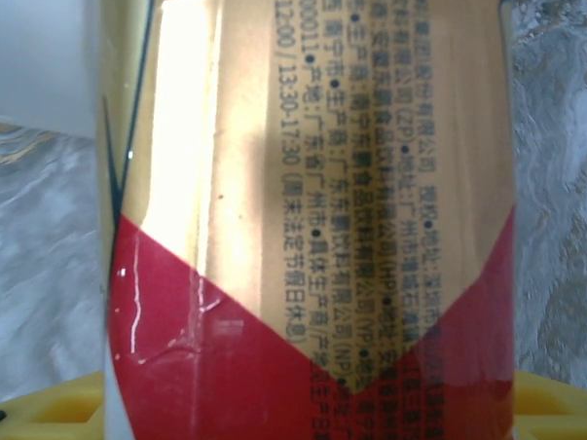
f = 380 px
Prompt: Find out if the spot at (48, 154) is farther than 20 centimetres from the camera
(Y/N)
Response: N

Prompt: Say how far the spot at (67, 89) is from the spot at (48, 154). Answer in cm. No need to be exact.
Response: 2 centimetres

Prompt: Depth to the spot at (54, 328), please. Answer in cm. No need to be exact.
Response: 11 centimetres

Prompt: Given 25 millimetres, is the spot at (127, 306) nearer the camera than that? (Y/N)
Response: N

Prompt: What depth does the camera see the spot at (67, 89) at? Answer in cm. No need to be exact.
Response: 11 centimetres

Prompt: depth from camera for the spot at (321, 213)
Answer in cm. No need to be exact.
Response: 5 centimetres

